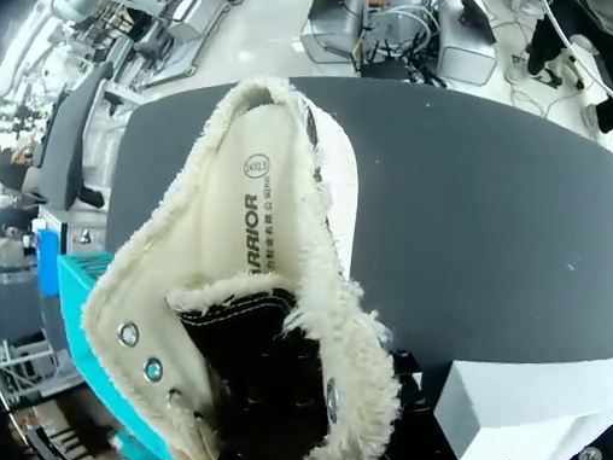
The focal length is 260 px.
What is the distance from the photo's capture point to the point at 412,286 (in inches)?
11.12

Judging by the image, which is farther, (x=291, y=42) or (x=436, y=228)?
(x=291, y=42)

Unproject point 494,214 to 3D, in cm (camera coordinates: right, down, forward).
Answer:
(22.7, -2.1, 24.9)

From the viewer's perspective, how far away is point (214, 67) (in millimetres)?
1333

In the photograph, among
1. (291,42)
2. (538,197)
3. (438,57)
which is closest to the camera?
(538,197)

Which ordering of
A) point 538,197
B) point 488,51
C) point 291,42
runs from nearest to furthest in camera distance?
point 538,197
point 488,51
point 291,42

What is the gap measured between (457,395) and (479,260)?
168 millimetres

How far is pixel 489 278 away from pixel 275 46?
59.51 inches

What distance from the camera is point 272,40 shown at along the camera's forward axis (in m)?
1.197

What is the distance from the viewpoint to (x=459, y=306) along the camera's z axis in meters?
0.261

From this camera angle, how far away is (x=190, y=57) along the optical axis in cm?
133.7

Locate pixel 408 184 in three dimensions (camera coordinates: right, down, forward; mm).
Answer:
(122, -56, 287)

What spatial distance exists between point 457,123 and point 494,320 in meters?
0.259

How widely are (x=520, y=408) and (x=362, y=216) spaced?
0.292m

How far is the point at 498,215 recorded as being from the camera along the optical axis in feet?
0.810

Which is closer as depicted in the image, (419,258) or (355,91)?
(419,258)

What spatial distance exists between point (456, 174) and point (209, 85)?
1.576 meters

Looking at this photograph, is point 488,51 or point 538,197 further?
point 488,51

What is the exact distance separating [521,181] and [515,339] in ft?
0.692

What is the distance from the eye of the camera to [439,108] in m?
0.273

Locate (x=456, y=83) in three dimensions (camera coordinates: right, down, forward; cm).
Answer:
(61.4, -63.3, 81.3)

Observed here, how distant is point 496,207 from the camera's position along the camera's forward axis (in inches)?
9.77

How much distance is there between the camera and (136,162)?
470mm
